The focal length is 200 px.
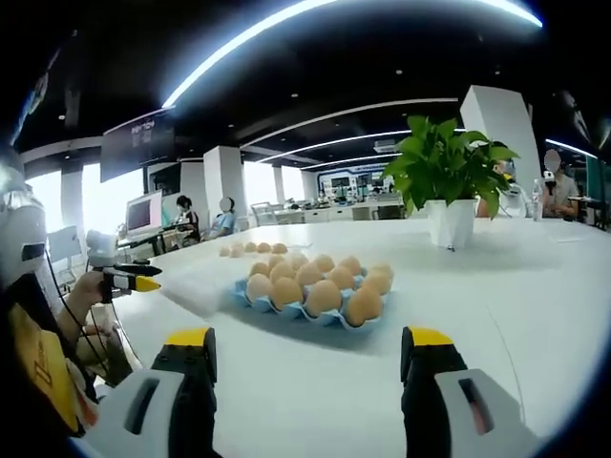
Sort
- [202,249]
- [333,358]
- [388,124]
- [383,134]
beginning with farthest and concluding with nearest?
[383,134], [388,124], [202,249], [333,358]

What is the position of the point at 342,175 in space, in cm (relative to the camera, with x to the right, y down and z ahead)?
(89.0, -158.9, 514.1)

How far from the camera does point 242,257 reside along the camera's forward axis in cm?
48.5

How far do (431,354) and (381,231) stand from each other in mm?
738

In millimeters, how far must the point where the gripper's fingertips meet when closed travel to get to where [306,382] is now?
77

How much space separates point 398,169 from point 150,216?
1.225 metres

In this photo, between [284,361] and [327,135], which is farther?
[327,135]

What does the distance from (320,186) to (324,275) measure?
5258mm

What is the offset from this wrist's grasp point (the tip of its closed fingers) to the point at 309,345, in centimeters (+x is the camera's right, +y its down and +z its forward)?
(-1.0, 6.5, 6.6)

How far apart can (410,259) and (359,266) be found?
198 millimetres

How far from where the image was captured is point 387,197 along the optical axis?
3576 millimetres

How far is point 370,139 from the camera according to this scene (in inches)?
188.91

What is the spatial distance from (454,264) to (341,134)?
485.8 centimetres

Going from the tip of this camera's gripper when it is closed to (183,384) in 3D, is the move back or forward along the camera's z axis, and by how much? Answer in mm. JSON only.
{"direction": "back", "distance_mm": 80}

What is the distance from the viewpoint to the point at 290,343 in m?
0.200

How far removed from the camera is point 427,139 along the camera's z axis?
38.9 centimetres

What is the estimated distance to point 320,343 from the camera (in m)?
0.197

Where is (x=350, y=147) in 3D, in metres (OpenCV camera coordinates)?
(1.127, -2.344, 4.951)

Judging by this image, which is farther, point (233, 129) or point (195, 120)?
point (233, 129)

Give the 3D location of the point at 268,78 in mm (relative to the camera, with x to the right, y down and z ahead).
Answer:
(-542, -2110, 2069)

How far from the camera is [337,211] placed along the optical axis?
2.944 metres

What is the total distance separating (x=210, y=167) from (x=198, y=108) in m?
1.911

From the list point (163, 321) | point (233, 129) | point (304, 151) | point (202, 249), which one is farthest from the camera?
point (304, 151)

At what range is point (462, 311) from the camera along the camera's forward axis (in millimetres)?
187

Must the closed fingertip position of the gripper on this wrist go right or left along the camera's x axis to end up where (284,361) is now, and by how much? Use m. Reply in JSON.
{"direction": "left", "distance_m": 0.035}

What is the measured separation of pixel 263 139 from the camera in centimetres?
439.7

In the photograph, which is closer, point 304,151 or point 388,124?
point 388,124
